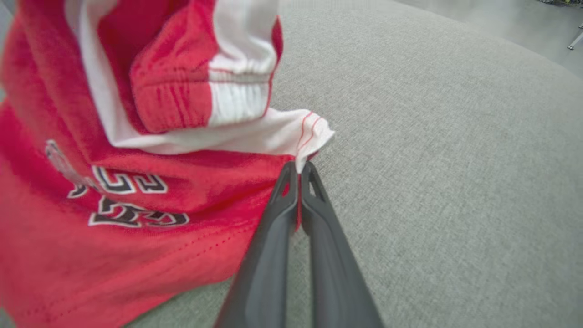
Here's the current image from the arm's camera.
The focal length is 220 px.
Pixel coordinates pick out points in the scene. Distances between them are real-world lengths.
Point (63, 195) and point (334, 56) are 24 cm apart.
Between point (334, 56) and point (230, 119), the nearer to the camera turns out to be point (230, 119).
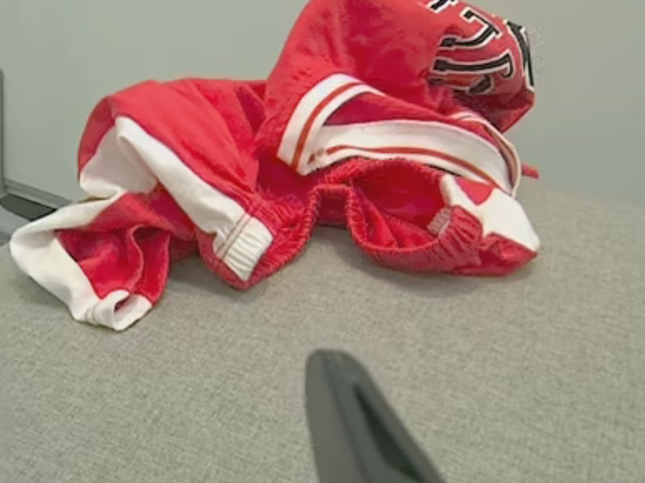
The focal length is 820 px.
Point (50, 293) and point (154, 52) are 66 cm apart.
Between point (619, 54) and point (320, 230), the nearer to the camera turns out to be point (320, 230).
